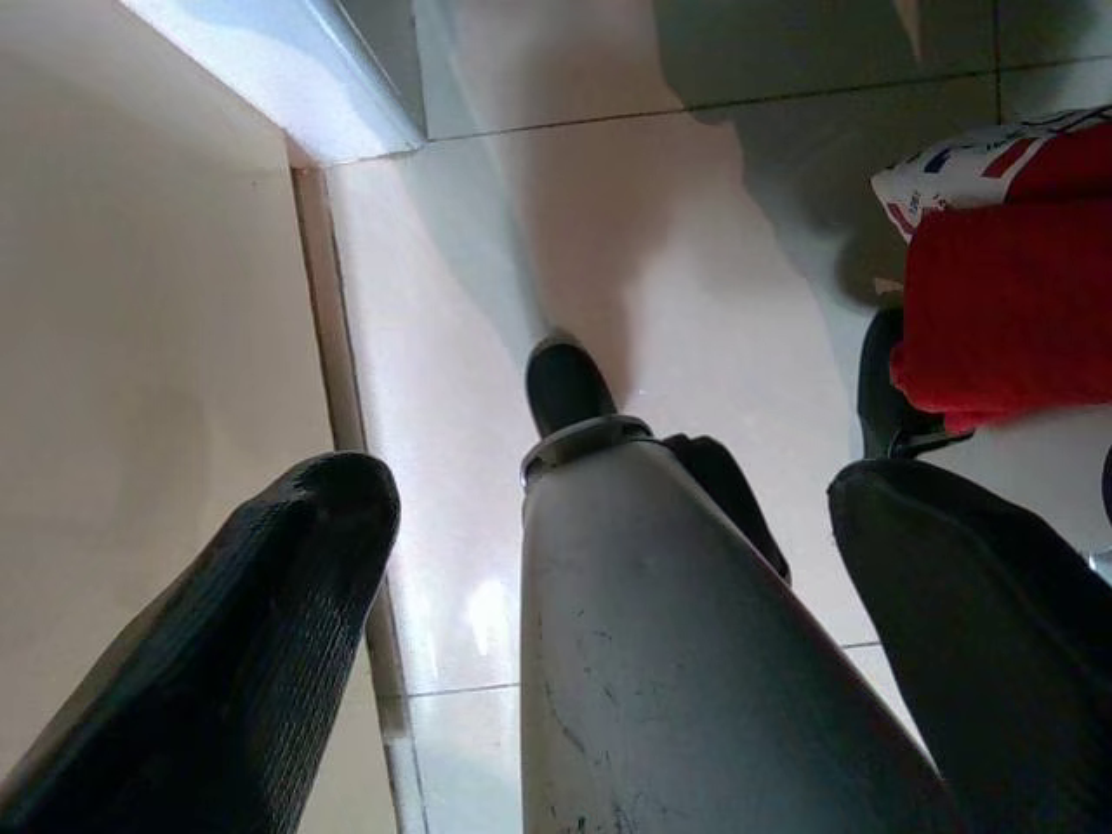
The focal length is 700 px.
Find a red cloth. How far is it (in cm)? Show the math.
Pixel: (1010, 282)
Edges: (1001, 205), (1001, 419)
Apparent size = 419 − 205 = 214 px
Actual size ≈ 10.7 cm
Distance from the camera = focal length × actual size ÷ apparent size = 700 × 10.7 ÷ 214 = 35.0 cm
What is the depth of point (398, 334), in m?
0.599
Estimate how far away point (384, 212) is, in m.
0.583
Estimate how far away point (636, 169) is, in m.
0.579
